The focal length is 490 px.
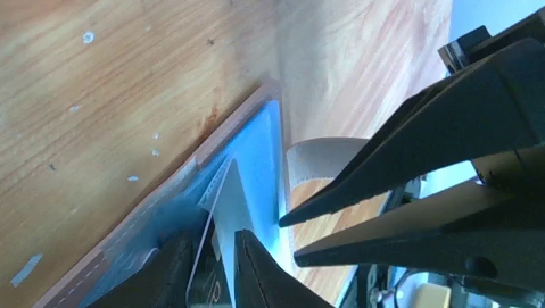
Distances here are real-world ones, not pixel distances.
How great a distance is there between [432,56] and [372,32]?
0.246m

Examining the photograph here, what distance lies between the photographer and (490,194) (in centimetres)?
16.4

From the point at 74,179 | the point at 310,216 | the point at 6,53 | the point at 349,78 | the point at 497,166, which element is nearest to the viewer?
the point at 6,53

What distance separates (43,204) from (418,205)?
0.136m

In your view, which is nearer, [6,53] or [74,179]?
[6,53]

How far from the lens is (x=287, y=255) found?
23.6 cm

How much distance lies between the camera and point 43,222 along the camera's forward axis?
10.5 centimetres

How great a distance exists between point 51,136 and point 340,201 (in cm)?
10.5

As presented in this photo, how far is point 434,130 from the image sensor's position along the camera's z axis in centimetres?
14.1

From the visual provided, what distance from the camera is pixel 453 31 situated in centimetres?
67.2

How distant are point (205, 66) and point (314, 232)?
0.158 metres

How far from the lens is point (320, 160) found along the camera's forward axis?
0.748ft

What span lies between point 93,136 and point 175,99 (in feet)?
0.112

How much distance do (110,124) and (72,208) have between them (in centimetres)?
2.3

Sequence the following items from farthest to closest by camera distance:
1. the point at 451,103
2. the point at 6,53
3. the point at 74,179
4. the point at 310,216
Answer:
the point at 310,216
the point at 451,103
the point at 74,179
the point at 6,53

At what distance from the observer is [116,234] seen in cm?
12.7

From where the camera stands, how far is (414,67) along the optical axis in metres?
0.466

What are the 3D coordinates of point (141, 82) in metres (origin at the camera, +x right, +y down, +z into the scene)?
(-0.035, -0.019, 0.128)

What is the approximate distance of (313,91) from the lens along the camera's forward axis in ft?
0.802

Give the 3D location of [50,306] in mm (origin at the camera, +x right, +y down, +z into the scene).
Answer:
(-53, 36, 110)

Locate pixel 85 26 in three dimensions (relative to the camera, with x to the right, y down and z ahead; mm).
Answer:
(-42, -29, 108)

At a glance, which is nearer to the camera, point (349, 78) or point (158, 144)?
point (158, 144)

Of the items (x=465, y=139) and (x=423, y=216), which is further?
(x=423, y=216)
